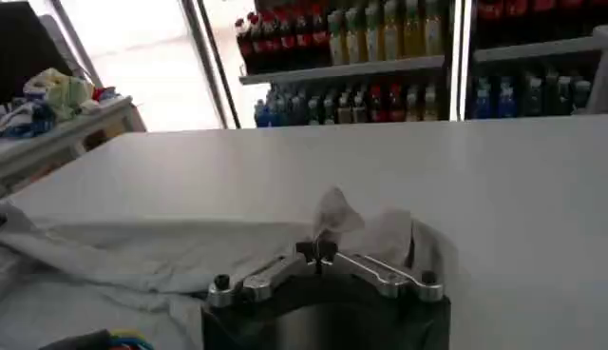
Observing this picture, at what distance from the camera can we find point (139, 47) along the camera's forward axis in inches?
94.59

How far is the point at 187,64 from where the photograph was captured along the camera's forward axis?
7.661ft

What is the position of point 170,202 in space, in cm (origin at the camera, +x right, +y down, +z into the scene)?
(-21.8, 3.3, 49.8)

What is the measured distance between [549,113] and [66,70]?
6.479ft

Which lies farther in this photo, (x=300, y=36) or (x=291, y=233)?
(x=300, y=36)

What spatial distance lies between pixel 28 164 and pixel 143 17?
5.535 feet

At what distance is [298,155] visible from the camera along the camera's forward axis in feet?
1.787

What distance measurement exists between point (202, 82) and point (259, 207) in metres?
2.202

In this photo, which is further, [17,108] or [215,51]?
[215,51]

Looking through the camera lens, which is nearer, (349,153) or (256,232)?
(256,232)

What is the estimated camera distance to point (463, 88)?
1.095 meters

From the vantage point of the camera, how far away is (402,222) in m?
0.342

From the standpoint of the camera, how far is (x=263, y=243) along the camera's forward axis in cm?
36.9

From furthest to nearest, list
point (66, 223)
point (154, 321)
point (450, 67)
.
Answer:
point (450, 67) → point (66, 223) → point (154, 321)

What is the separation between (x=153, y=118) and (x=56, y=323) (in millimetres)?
2766

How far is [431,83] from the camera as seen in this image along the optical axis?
134.3 centimetres

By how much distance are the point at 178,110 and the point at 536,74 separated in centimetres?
243.5

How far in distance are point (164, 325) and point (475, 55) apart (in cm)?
119.6

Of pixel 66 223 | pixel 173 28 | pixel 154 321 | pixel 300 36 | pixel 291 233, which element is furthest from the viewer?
pixel 173 28

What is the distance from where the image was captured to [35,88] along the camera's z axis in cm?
117.7

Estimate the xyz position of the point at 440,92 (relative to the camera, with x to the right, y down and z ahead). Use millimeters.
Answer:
(532, -354, 1257)

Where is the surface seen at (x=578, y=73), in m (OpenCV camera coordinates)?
(0.949, -0.376, 1.093)

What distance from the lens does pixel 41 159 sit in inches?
41.33
